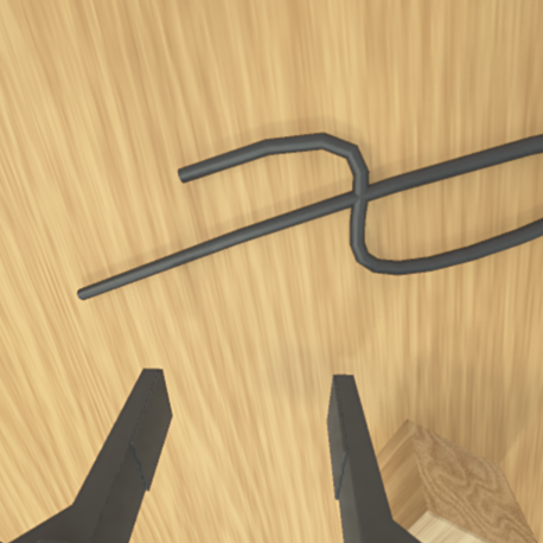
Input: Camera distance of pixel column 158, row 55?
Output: 10.5 cm
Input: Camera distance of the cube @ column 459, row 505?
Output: 10.0 cm
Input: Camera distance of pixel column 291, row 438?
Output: 13.9 cm
